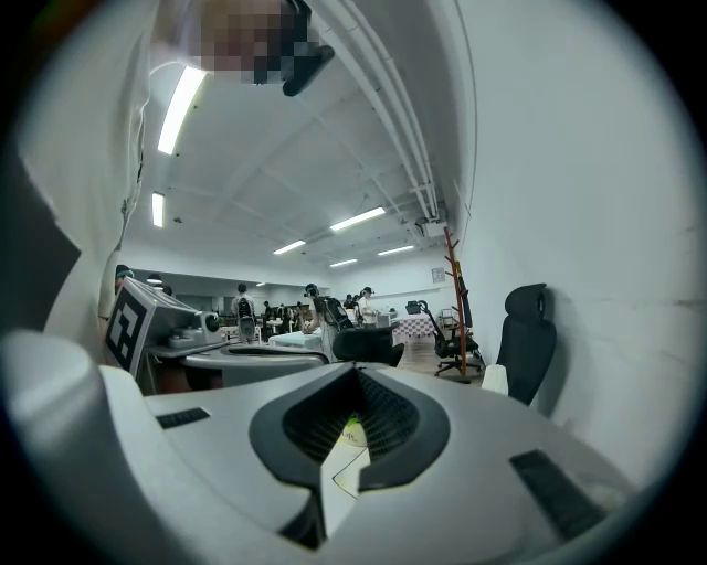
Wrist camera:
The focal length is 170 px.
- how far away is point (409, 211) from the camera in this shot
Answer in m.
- The depth is 3.96 metres.
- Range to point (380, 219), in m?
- I'd say 4.28 metres.
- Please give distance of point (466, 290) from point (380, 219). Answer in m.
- It comes to 3.59 metres.
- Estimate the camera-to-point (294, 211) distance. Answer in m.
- 3.81 metres.
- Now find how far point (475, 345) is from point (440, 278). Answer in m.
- Just about 3.16 metres.
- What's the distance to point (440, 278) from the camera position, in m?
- 4.71 metres from the camera.
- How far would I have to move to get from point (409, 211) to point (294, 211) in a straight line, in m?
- approx 2.88 metres
